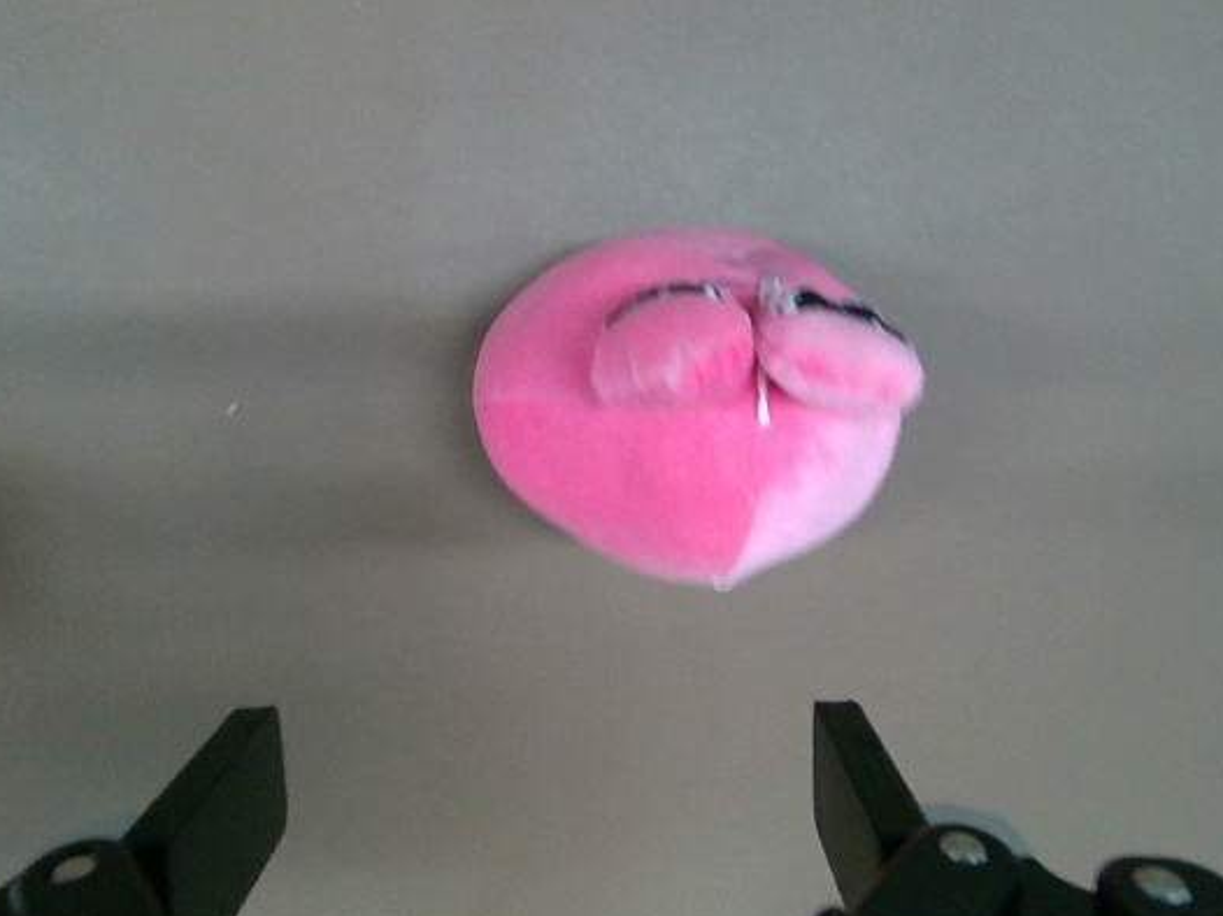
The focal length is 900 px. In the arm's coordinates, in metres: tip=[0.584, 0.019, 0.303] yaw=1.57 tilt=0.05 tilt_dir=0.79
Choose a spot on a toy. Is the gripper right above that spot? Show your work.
Toy: pixel (691, 398)
Where the gripper would land: (559, 473)
Offset right in the picture: about 0.042 m
Offset up in the picture: about 0.039 m
Picture right, in the arm's axes = (cos(yaw), sin(yaw)) = (cos(1.57), sin(1.57)) = (0.001, 1.000)
Picture up, in the arm's axes = (-sin(yaw), cos(yaw)) = (-1.000, 0.001)
Move = offset right * picture right + offset up * picture up = 0.042 * (0.001, 1.000) + 0.039 * (-1.000, 0.001) = (-0.039, 0.042) m
Target = tip + move = (0.584, 0.019) + (-0.039, 0.042) = (0.545, 0.061) m
Distance to move = sqrt((-0.039)^2 + 0.042^2) = 0.057 m
Lined up (within 0.02 m)? 0.057 >= 0.02, so no
